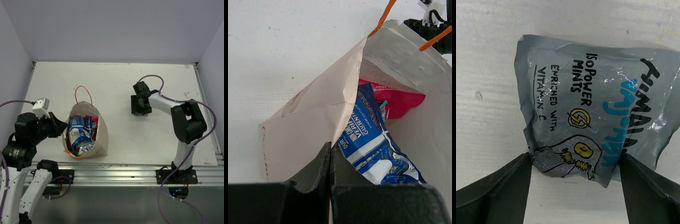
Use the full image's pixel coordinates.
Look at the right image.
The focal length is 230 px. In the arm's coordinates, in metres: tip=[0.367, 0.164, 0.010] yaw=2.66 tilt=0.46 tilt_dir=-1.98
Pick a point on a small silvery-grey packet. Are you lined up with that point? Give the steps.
Small silvery-grey packet: pixel (602, 105)
Spot straight below the gripper: (575, 159)
Offset right in the image: about 0.014 m
Offset up in the image: about 0.043 m
Image right, in the arm's axes = (cos(yaw), sin(yaw)) = (cos(2.66), sin(2.66)) = (-0.886, 0.463)
Image up, in the arm's axes = (-sin(yaw), cos(yaw)) = (-0.463, -0.886)
Move = offset right * image right + offset up * image up = 0.014 * (-0.886, 0.463) + 0.043 * (-0.463, -0.886) = (-0.032, -0.032) m
New position = tip + move = (0.367, 0.164) + (-0.032, -0.032) = (0.335, 0.132) m
Length of the move = sqrt((-0.032)^2 + (-0.032)^2) = 0.045 m
Lined up (within 0.02 m)? 0.045 >= 0.02, so no
